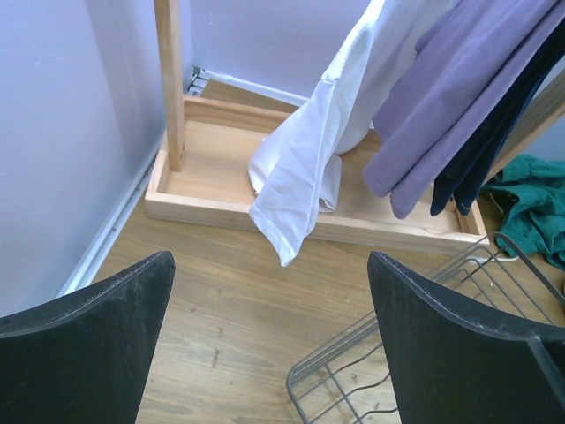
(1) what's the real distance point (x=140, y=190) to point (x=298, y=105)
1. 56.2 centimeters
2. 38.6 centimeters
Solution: 2
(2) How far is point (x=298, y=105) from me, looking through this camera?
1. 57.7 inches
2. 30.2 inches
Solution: 2
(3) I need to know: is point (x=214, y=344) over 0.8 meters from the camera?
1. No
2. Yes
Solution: 1
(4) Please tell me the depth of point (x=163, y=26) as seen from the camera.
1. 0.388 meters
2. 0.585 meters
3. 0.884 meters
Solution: 1
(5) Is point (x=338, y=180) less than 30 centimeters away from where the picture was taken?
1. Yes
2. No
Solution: 2
